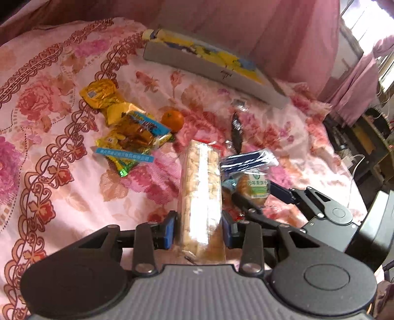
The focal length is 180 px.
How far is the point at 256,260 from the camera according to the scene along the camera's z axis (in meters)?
0.064

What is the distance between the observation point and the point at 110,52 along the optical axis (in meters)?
0.252

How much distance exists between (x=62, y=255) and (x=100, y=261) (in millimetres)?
19

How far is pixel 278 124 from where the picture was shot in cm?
41.9

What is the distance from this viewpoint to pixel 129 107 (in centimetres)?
24.7

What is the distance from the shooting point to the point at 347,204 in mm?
370

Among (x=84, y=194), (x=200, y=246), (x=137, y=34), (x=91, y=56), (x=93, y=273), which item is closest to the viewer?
(x=93, y=273)

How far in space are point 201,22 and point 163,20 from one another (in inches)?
5.45

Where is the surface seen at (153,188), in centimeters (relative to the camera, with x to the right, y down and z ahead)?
(-5.4, 2.1, 21.3)

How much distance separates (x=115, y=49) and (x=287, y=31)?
65.9 centimetres

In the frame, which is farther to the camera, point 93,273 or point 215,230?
point 215,230

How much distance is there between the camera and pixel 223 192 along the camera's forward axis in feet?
0.842

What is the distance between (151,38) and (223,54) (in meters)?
0.303

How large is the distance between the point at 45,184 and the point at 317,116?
782mm

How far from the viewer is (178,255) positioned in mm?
116

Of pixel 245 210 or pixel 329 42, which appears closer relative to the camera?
pixel 245 210

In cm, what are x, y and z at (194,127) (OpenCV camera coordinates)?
(-0.8, -7.5, 31.4)

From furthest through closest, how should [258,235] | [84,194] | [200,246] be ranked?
[84,194]
[200,246]
[258,235]

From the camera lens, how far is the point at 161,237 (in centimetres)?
9.4

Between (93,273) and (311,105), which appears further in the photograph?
(311,105)

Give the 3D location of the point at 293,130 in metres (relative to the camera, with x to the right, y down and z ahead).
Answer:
(0.246, -0.104, 0.422)

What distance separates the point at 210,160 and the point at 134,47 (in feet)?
1.000

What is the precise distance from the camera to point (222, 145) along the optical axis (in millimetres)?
328
